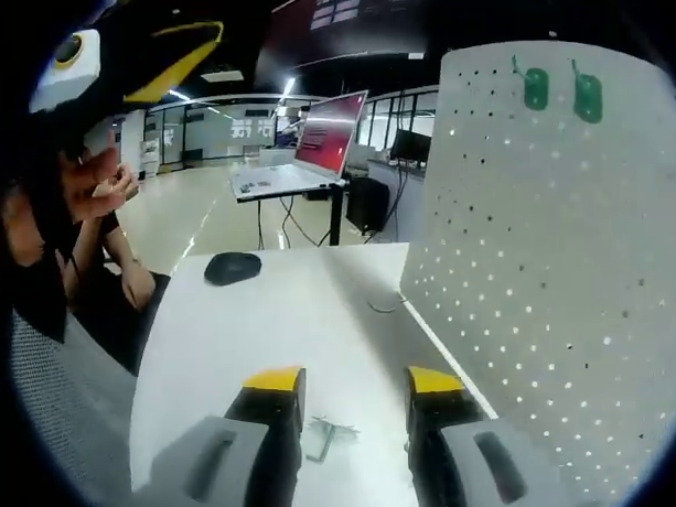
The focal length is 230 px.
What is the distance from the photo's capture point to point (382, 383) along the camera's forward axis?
22.0 centimetres

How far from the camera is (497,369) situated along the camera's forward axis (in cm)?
17.2

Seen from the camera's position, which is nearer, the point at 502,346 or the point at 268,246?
the point at 502,346

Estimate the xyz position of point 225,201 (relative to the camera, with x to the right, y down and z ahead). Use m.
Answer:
(-1.753, -0.817, 3.267)

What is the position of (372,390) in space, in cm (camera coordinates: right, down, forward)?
(3.4, 14.3, 21.1)

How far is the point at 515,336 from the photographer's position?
0.157m

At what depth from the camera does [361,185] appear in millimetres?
2462

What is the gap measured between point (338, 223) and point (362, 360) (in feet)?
1.838

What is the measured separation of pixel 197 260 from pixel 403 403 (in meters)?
0.414

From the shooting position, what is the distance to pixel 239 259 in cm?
37.0

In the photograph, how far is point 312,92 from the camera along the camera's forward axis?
483.6 cm

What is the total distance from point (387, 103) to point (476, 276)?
563.4 centimetres

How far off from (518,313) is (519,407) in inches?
3.88

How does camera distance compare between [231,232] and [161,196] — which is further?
[161,196]

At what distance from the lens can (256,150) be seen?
527.5cm

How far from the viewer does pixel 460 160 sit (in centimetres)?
21.3

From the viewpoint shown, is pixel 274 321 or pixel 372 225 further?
pixel 372 225

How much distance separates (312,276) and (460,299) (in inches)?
9.53

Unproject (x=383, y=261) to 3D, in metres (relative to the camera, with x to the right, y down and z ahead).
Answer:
(0.090, 0.016, 0.456)

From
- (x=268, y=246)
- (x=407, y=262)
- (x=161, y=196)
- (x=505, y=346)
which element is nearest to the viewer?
(x=505, y=346)

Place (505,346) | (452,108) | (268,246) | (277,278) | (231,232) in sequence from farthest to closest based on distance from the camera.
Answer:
(231,232)
(268,246)
(277,278)
(452,108)
(505,346)

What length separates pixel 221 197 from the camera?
11.208 feet

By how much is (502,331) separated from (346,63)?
513.3cm
